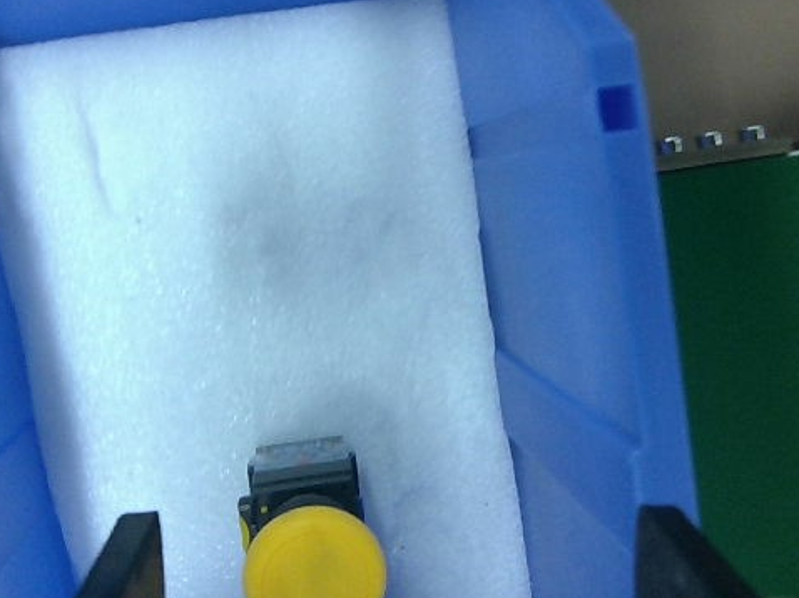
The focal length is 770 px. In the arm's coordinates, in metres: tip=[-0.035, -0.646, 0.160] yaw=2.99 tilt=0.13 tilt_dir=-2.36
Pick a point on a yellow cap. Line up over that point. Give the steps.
Yellow cap: at (315, 580)
Spot straight below the gripper: (344, 405)
Offset right in the image: about -0.015 m
Offset up in the image: about -0.031 m
Image right, in the arm's axes = (cos(yaw), sin(yaw)) = (cos(2.99), sin(2.99)) = (-0.989, 0.151)
Image up, in the arm's axes = (-sin(yaw), cos(yaw)) = (-0.151, -0.989)
Move = offset right * image right + offset up * image up = -0.015 * (-0.989, 0.151) + (-0.031) * (-0.151, -0.989) = (0.020, 0.028) m
Target = tip + move = (-0.035, -0.646) + (0.020, 0.028) = (-0.015, -0.618) m
Length of the move = sqrt(0.020^2 + 0.028^2) = 0.034 m
Lined up already (within 0.02 m)? 0.034 >= 0.02, so no
